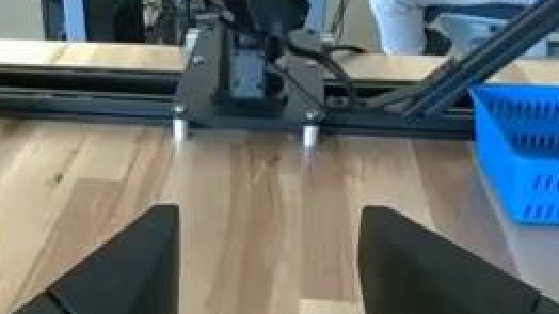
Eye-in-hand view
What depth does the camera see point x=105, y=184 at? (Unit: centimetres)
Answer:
Its depth is about 50.3 centimetres.
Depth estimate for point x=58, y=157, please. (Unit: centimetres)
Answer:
I'd say 53.3 centimetres.
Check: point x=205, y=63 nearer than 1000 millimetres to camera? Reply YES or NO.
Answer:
YES.
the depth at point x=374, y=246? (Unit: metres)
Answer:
That's 0.096 metres.
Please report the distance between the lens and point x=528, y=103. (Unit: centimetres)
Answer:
54.2 centimetres or so.
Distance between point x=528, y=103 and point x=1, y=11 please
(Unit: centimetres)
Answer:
Straight line: 319.1 centimetres.
